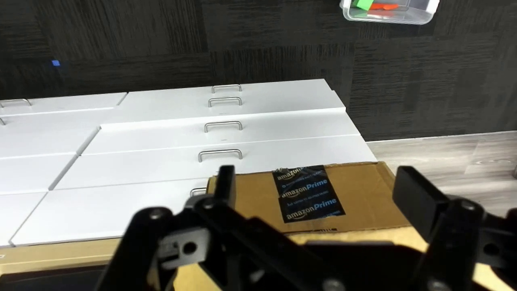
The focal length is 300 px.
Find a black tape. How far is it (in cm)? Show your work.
Pixel: (309, 202)
Endpoints: (278, 196), (333, 188)
Size in pixels = √((333 - 278)² + (196 - 188)²) = 56 px
Physical size ≈ 6.8 cm
Depth = focal length · physical size / size in pixels = 300 · 6.8 / 56 = 36.4 cm
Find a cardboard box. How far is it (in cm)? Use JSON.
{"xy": [286, 196], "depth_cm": 35.4}
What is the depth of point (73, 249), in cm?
53.9
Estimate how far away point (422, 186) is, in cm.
13.4
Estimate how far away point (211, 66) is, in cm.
123.1
